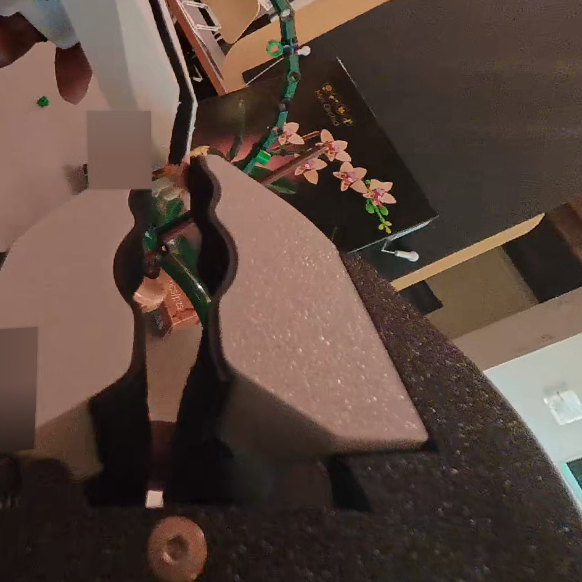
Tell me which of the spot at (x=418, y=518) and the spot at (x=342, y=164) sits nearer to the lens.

the spot at (x=418, y=518)

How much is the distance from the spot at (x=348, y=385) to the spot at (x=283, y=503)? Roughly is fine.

2 cm

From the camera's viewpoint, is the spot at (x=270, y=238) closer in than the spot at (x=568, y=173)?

yes

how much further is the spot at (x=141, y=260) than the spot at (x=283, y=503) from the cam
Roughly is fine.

4 cm

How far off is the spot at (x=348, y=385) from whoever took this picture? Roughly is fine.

8 cm

